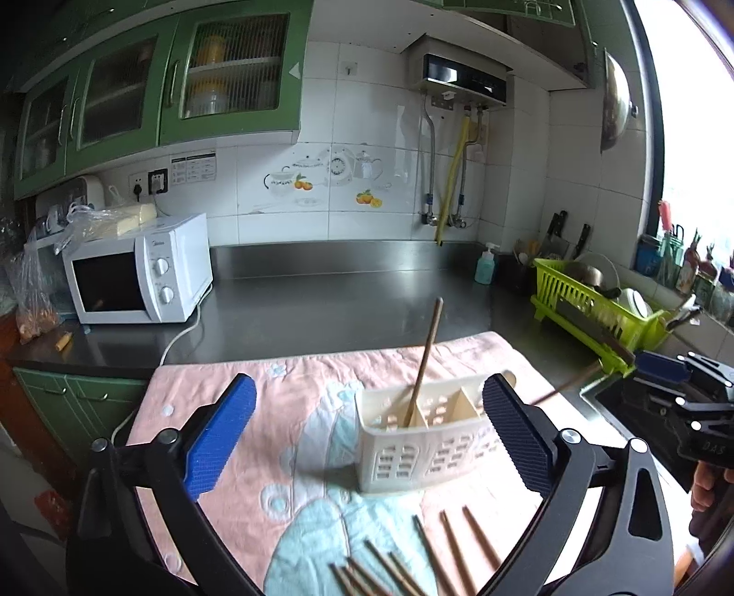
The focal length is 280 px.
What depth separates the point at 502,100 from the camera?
2.502 ft

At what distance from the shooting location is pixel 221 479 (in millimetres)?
277

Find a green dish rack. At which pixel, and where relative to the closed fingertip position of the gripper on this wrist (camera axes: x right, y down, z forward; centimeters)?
(596, 311), offset (59.1, 0.5, 43.5)

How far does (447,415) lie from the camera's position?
1.066 ft

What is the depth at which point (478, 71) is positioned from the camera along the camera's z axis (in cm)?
69.7

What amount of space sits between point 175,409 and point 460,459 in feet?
1.457

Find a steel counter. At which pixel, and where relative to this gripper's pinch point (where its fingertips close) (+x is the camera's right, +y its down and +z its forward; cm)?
[344, 294], offset (-7.8, -4.2, 74.6)

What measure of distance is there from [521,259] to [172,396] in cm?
117.9

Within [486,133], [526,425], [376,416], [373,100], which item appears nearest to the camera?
[526,425]

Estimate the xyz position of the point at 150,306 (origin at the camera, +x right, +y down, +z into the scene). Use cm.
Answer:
(-56.2, 2.7, 56.6)

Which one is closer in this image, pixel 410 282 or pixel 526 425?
pixel 526 425

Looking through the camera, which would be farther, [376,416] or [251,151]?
[251,151]

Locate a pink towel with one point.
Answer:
(257,403)

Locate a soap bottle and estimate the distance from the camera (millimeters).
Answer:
[486, 264], 1026 millimeters

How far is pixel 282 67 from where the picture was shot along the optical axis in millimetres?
479

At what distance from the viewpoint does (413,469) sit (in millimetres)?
270

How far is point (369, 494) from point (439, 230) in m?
1.010

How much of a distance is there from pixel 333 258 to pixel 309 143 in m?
0.429

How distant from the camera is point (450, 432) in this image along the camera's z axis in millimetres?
245

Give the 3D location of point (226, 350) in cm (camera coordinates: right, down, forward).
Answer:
(-31.2, 11.9, 55.5)

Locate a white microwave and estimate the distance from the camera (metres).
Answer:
(137, 270), 0.517 metres

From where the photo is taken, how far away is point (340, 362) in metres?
0.546

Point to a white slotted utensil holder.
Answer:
(426, 436)
